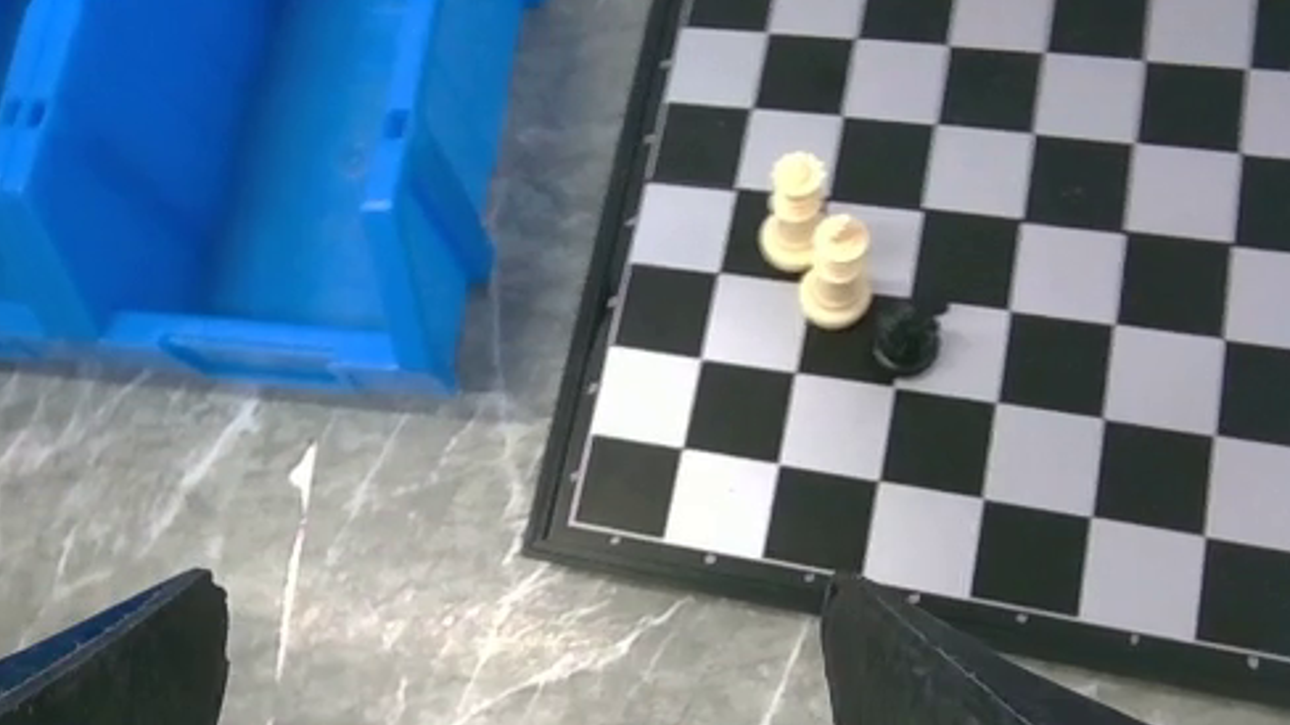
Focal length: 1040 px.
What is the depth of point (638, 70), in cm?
43.3
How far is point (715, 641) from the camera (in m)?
0.39
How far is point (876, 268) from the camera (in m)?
0.39
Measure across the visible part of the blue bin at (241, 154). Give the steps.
Actual size ≈ 18.0 cm
Edge pixels: (20, 41), (497, 135)
Apparent size = √((497 − 20)² + (135 − 41)²) = 486 px
